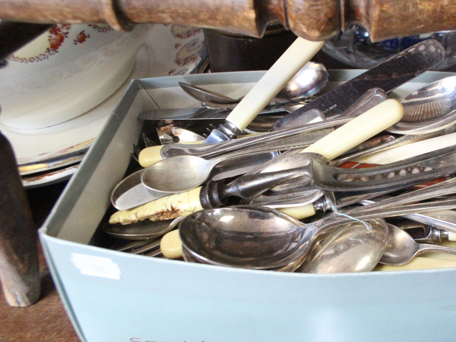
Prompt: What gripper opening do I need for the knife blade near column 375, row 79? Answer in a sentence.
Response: To grasp the knife blade near column 375, row 79, the gripper must open about 1.9 cm.

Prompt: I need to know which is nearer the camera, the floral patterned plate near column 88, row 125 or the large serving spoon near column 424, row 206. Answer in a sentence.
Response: Of the floral patterned plate near column 88, row 125 and the large serving spoon near column 424, row 206, the one in front from the camera's view is the large serving spoon.

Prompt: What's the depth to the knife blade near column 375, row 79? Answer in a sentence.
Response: From where the picture was taken, the knife blade near column 375, row 79 is about 40.6 cm away.

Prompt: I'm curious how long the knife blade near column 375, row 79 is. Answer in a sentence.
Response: The longest measurement of the knife blade near column 375, row 79 is around 12.3 cm.

